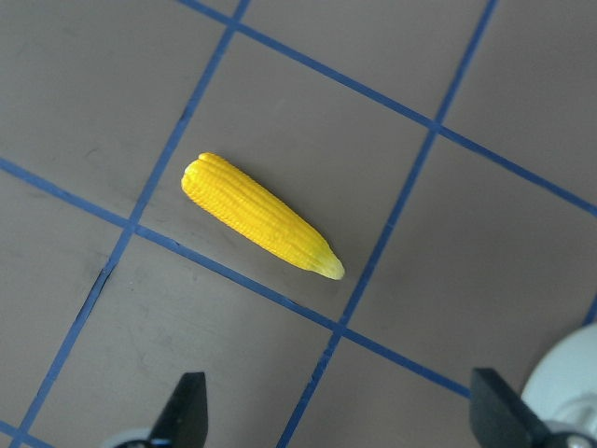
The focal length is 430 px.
Before grasping the corn near (215, 184), what lateral and vertical alignment move is needed, in centimeters? Left by 9.4 centimetres, then up by 7.0 centimetres
Is the corn near (215, 184) beyond where the jaws end up after a 40 centimetres advance along their pointing direction? No
